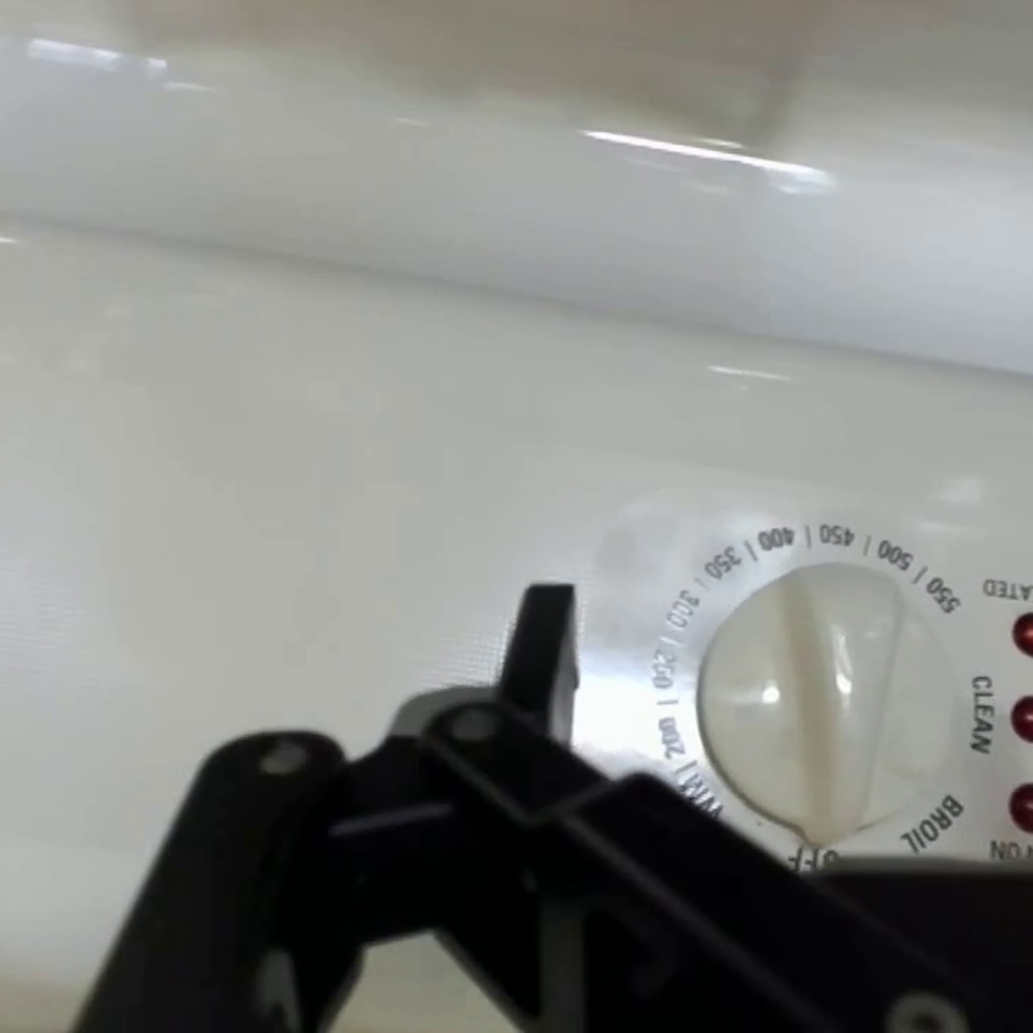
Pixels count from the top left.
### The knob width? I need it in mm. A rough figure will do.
roughly 54 mm

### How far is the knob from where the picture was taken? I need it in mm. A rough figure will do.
roughly 207 mm

